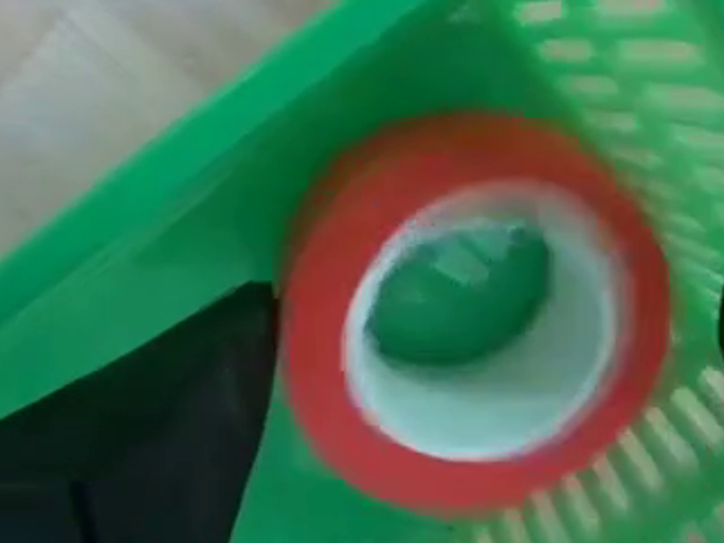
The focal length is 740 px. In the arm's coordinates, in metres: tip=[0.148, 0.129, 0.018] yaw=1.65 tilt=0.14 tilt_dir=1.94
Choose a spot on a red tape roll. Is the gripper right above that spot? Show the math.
Red tape roll: pixel (476, 313)
Spot straight below the gripper: (488, 255)
Error right in the image ≈ -0.002 m
Error up in the image ≈ -0.011 m
Image right, in the arm's axes = (cos(yaw), sin(yaw)) = (cos(1.65), sin(1.65)) = (-0.079, 0.997)
Image up, in the arm's axes = (-sin(yaw), cos(yaw)) = (-0.997, -0.079)
Move = error right · image right + error up · image up = -0.002 · (-0.079, 0.997) + (-0.011) · (-0.997, -0.079) = (0.011, -0.001) m
Target = tip + move = (0.148, 0.129) + (0.011, -0.001) = (0.159, 0.128) m
Distance to move = √(0.011² + (-0.001)²) = 0.011 m
Lined up (within 0.02 m)? 0.011 < 0.02, so yes
